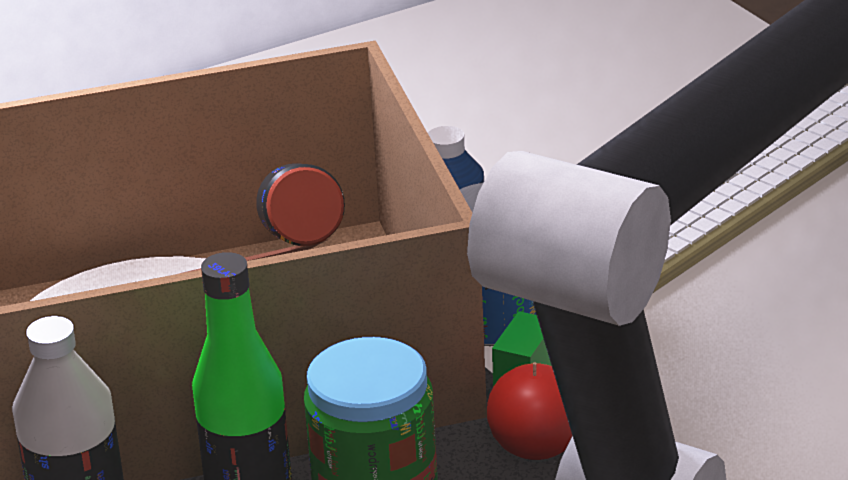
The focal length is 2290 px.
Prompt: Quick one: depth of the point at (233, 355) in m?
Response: About 1.5 m

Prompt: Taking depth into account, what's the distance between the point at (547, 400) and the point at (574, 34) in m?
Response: About 0.7 m

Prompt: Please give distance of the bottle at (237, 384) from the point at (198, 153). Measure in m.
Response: About 0.4 m

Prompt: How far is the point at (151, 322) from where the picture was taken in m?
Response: About 1.6 m

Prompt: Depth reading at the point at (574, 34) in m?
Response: About 2.2 m

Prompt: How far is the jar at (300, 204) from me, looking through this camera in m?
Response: About 1.7 m

